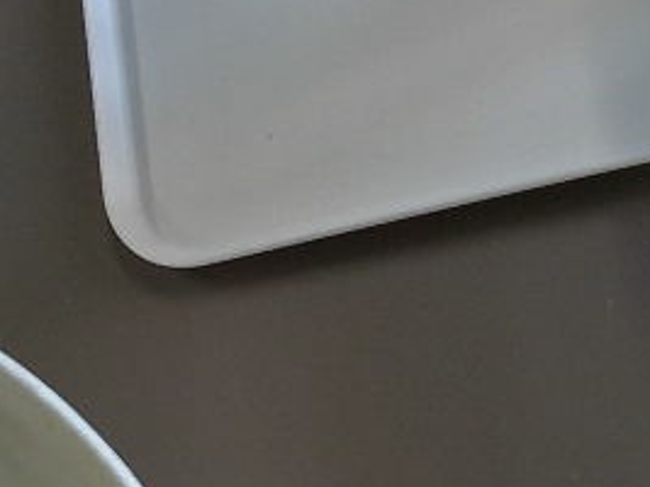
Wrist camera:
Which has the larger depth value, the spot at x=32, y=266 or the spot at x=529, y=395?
the spot at x=32, y=266
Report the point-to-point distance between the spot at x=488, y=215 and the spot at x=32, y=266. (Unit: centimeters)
17.7 centimetres
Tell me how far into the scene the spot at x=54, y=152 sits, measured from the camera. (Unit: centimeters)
44.6 centimetres
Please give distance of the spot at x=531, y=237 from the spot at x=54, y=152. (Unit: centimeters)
19.0 centimetres
